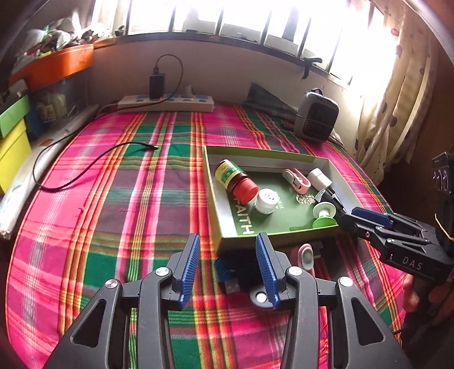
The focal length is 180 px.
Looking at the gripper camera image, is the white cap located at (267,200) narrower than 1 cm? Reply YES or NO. NO
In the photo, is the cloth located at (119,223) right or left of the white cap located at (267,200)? left
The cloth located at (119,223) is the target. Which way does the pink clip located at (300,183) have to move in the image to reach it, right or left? left
